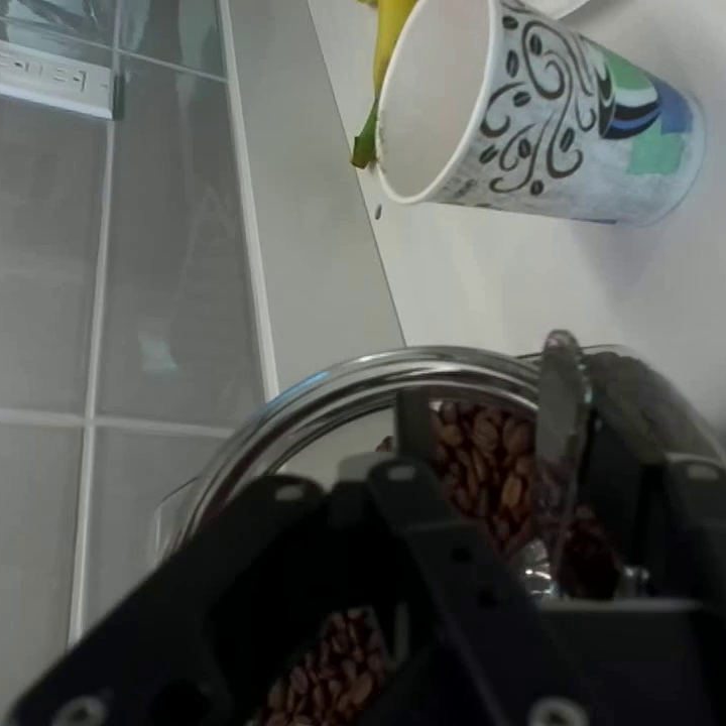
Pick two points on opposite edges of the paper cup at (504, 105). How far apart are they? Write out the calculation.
Actual span ≈ 13.1 cm
Edges: (381, 94), (702, 124)
Span in the image = √((702 - 381)² + (124 - 94)²) = 322 px
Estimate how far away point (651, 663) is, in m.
0.086
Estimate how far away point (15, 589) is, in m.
0.330
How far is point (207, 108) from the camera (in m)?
0.639
